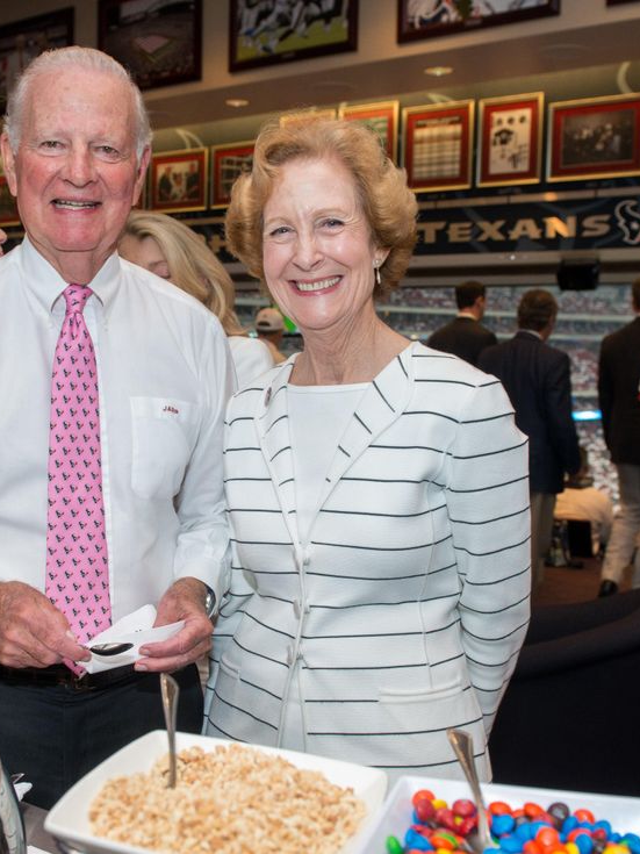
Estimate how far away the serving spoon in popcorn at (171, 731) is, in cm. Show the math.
Endpoints: (168, 674), (176, 785)
True span ~ 12.4 cm
Span in pixels = sqrt((176 - 168)**2 + (785 - 674)**2) = 111 px
Focal length ~ 1020 px
Distance from the camera = focal length * true span / span in pixels = 1020 * 12.4 / 111 = 113.9 cm
